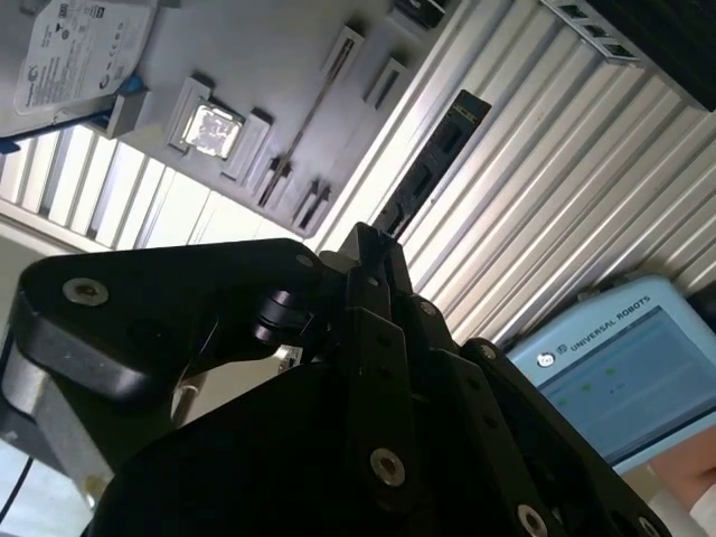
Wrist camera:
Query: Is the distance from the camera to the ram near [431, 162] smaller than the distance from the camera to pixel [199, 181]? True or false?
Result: true
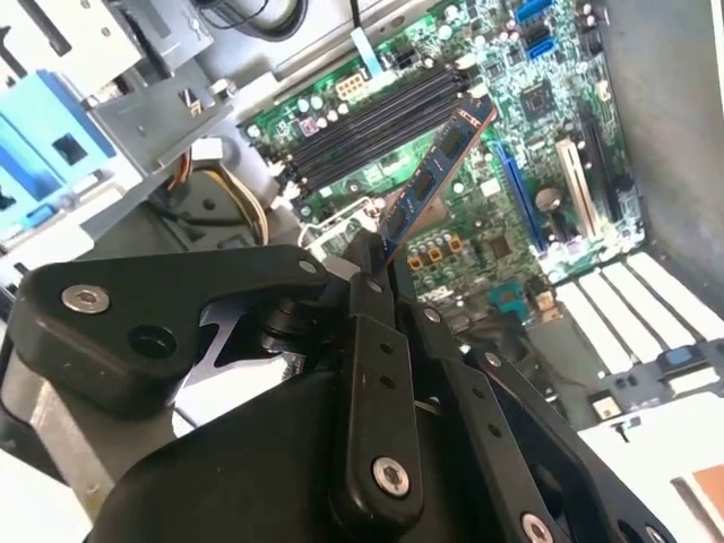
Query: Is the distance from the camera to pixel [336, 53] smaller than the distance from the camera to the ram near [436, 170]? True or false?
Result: false
